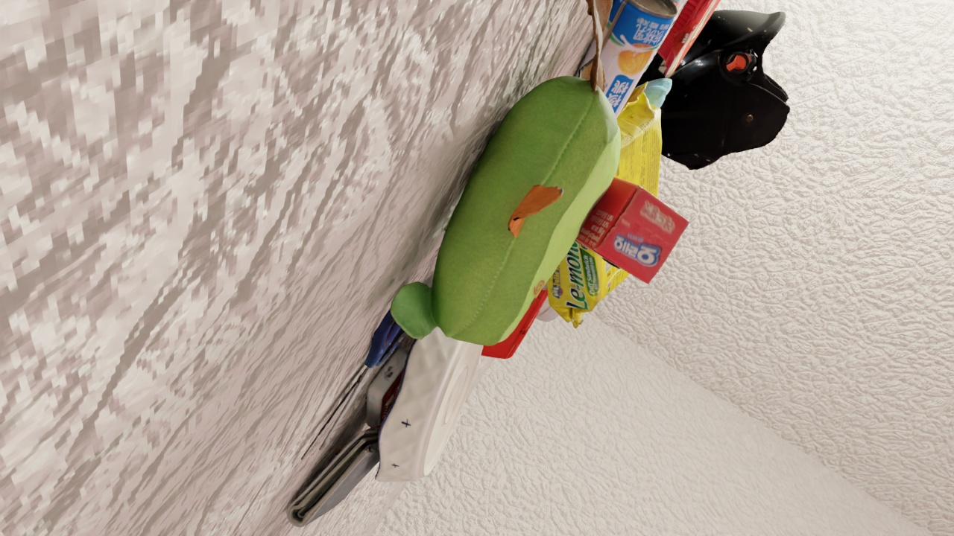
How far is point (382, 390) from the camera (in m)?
0.674
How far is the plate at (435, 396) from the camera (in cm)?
68.9
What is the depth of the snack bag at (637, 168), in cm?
76.3
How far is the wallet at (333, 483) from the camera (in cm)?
67.2
